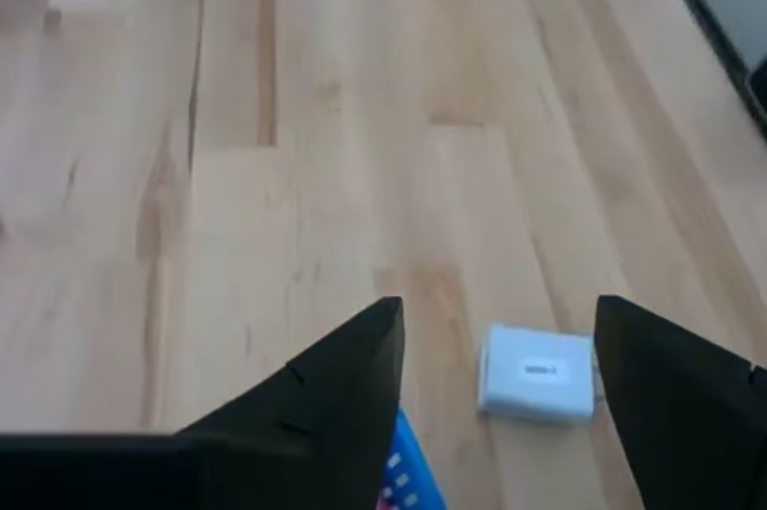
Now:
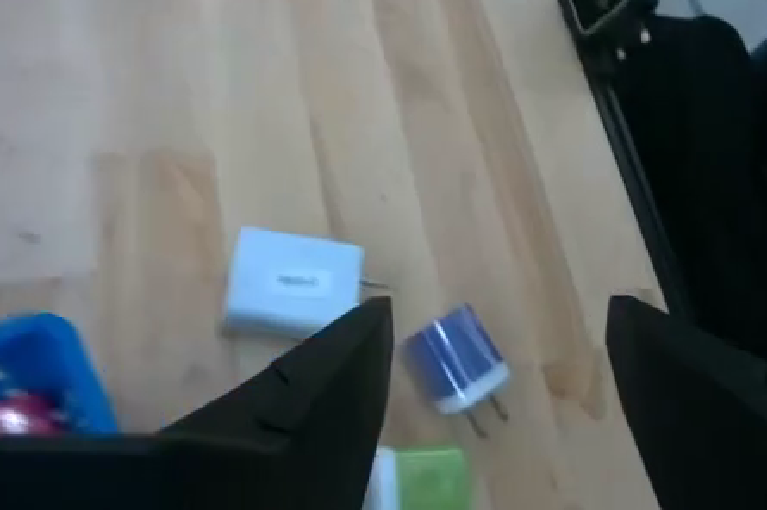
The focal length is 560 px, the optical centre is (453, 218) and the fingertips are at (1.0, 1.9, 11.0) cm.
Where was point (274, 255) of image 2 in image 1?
[520, 349]
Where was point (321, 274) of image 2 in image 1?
[559, 363]
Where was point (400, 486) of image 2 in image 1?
out of view
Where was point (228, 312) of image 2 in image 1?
[486, 398]
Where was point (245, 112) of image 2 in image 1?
[479, 228]
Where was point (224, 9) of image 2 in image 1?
[456, 148]
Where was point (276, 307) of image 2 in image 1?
[525, 393]
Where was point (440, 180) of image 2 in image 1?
[648, 271]
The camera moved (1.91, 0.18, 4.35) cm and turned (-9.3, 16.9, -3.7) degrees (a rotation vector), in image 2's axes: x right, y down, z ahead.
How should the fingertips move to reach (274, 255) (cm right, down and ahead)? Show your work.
In image 1: (520, 349)
Lens distortion: small
With the camera's turn undone = (520, 349) rotated by (9.3, -16.9, 3.7) degrees = (348, 255)
Parallax in x = 348 - 274 = 74 px
Pixels from centre = 348 - 453 = -105 px
Depth = (focal length × move right - pixels from centre × move ahead) / parallax = (560 × 1.91 - (-105) × 4.35) / 74 = (1069.6 - (-456.75)) / 74 = 1526.35 / 74 = 20.6 cm
Right of the camera = (x - centre x) × depth / focal length = (274 - 453) × 20.6 / 560 = -6.6 cm
Down from the camera = (y - centre y) × depth / focal length = (255 - 218) × 20.6 / 560 = 1.4 cm
From the fingertips = (right, down, depth) - fingertips = (-6.6, 1.4, 20.6) - (1.0, 1.9, 11.0) = (-7.6, -0.5, 9.6) cm
Between the fingers? no
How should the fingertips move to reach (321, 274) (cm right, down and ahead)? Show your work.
In image 1: (559, 363)
Lens distortion: small
With the camera's turn undone = (559, 363) rotated by (9.3, -16.9, 3.7) degrees = (385, 269)
Parallax in x = 385 - 321 = 64 px
Pixels from centre = 385 - 453 = -68 px
Depth = (focal length × move right - pixels from centre × move ahead) / parallax = (560 × 1.91 - (-68) × 4.35) / 64 = (1069.6 - (-295.8)) / 64 = 1365.4 / 64 = 21.3 cm
Right of the camera = (x - centre x) × depth / focal length = (321 - 453) × 21.3 / 560 = -5.0 cm
Down from the camera = (y - centre y) × depth / focal length = (274 - 218) × 21.3 / 560 = 2.1 cm
From the fingertips = (right, down, depth) - fingertips = (-5.0, 2.1, 21.3) - (1.0, 1.9, 11.0) = (-6.0, 0.2, 10.3) cm
Between the fingers? no
